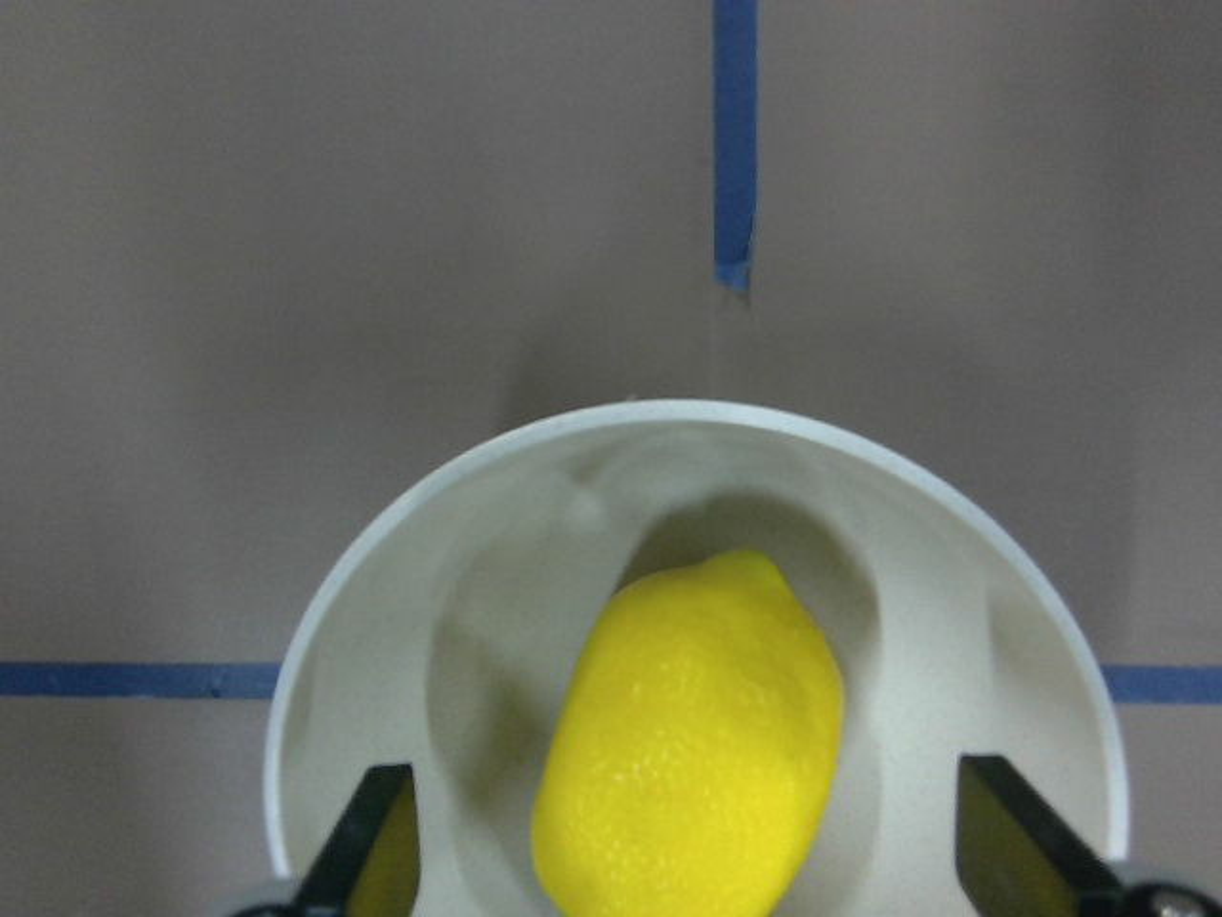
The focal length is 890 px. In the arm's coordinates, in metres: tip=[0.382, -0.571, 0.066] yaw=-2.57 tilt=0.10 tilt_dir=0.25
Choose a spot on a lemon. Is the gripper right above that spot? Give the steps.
Lemon: pixel (690, 772)
Where the gripper would land: (681, 763)
Error right in the image: about 0.001 m
Error up in the image: about -0.002 m
Image right, in the arm's axes = (cos(yaw), sin(yaw)) = (cos(-2.57), sin(-2.57)) = (-0.841, -0.541)
Image up, in the arm's axes = (-sin(yaw), cos(yaw)) = (0.541, -0.841)
Move = error right * image right + error up * image up = 0.001 * (-0.841, -0.541) + (-0.002) * (0.541, -0.841) = (-0.002, 0.001) m
Goal = tip + move = (0.382, -0.571) + (-0.002, 0.001) = (0.380, -0.570) m
Distance to move = sqrt((-0.002)^2 + 0.001^2) = 0.002 m
Lined up (within 0.02 m)? 0.002 < 0.02, so yes
